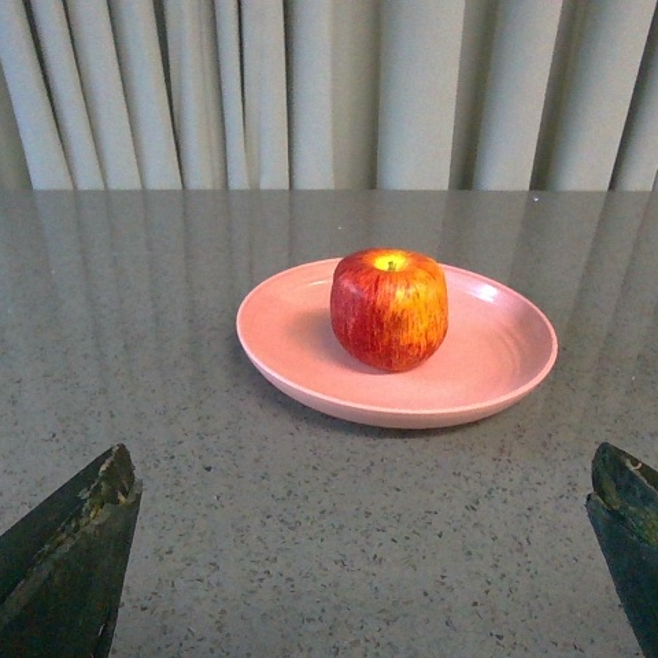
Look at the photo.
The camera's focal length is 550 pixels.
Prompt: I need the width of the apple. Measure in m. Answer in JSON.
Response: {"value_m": 0.067}

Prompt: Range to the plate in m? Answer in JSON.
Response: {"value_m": 0.341}

